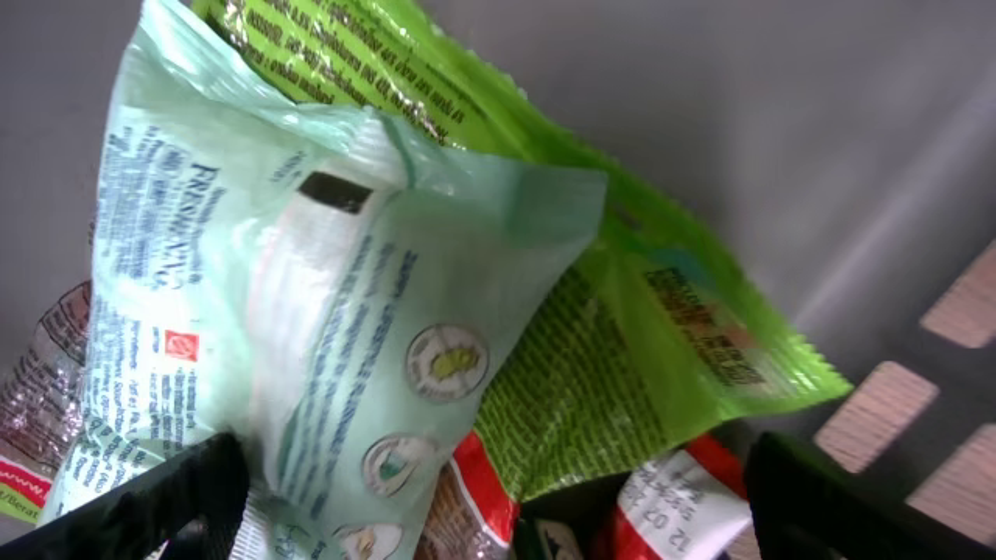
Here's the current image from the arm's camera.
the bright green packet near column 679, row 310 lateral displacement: right by 4 cm
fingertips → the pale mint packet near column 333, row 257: 5 cm
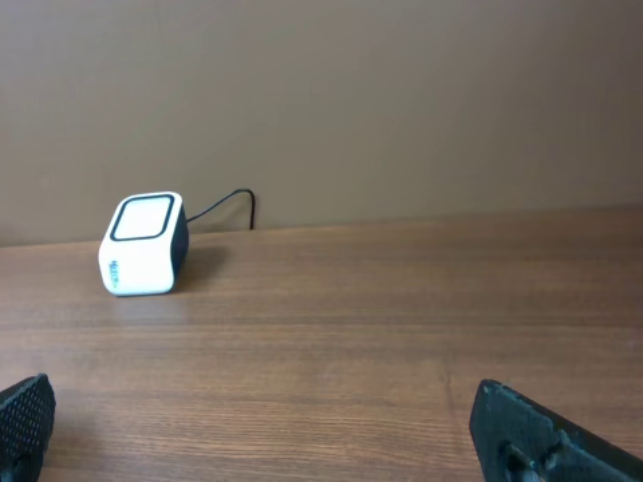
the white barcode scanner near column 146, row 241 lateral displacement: left by 14 cm
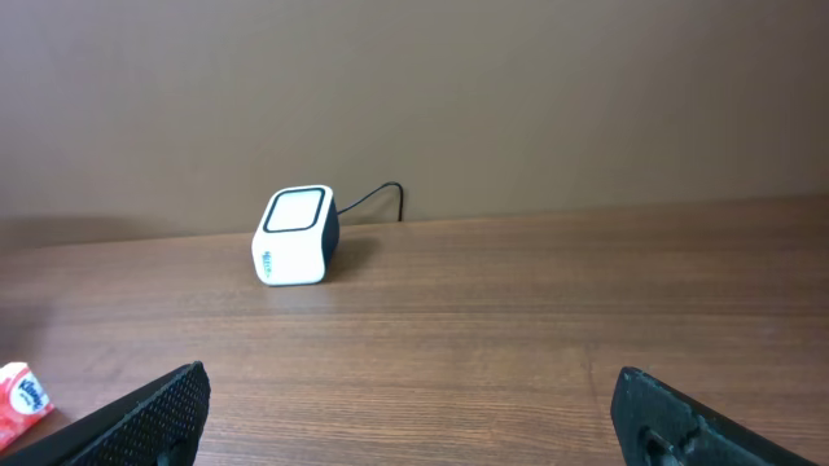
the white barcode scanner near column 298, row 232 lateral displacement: left by 14 cm
